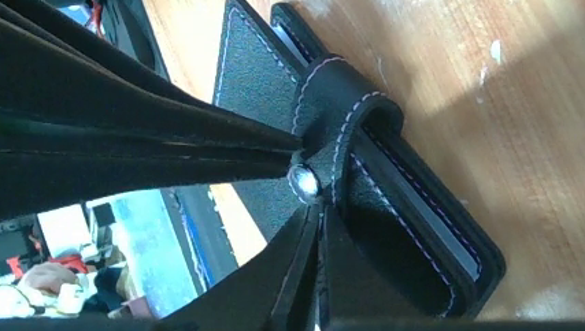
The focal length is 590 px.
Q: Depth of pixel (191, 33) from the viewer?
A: About 27.7 centimetres
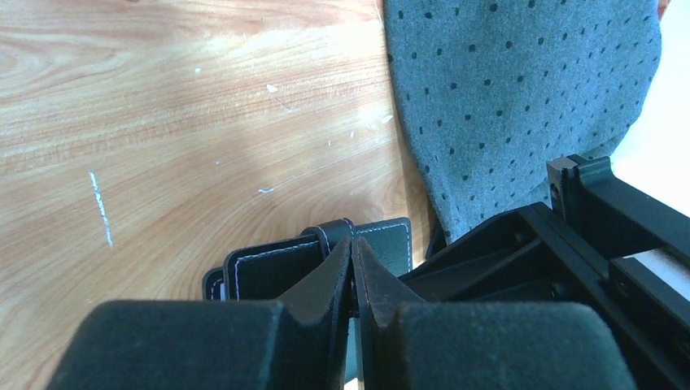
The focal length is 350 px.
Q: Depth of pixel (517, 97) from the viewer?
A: About 22.1 centimetres
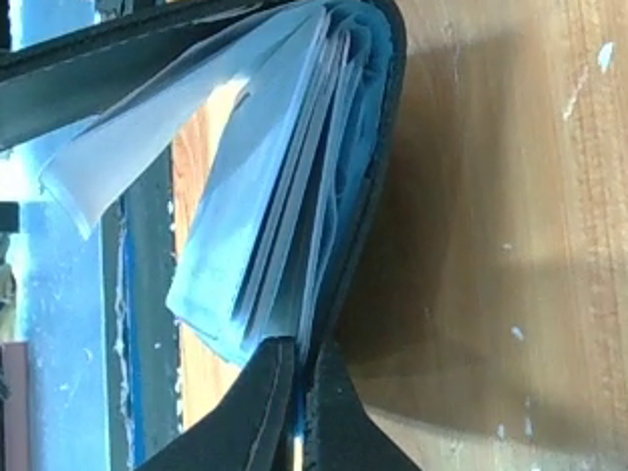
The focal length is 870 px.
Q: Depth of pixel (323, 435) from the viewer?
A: About 9.9 centimetres
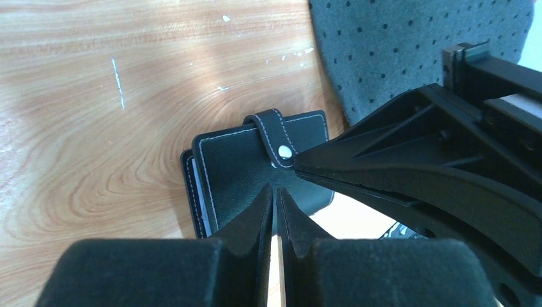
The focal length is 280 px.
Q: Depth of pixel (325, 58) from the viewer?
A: About 20.9 centimetres
